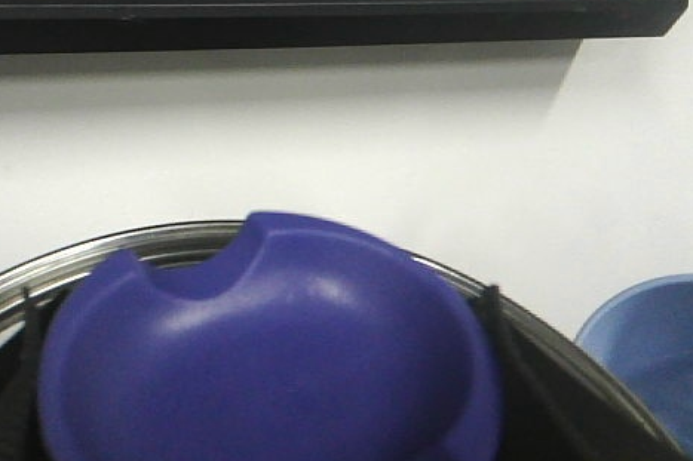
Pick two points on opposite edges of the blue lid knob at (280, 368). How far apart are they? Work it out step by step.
Actual size ≈ 5.7 cm
Opposite edges: (42, 368), (496, 368)
Size in pixels = 496 − 42 = 454 px
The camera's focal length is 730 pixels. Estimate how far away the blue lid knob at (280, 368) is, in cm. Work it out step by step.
Distance from the camera = focal length × actual size ÷ size in pixels = 730 × 5.7 ÷ 454 = 9.2 cm
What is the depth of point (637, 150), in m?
0.526
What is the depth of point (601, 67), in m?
0.495
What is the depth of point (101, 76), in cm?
39.8
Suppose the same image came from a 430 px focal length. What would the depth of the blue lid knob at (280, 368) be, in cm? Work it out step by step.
Distance from the camera = focal length × actual size ÷ size in pixels = 430 × 5.7 ÷ 454 = 5.4 cm
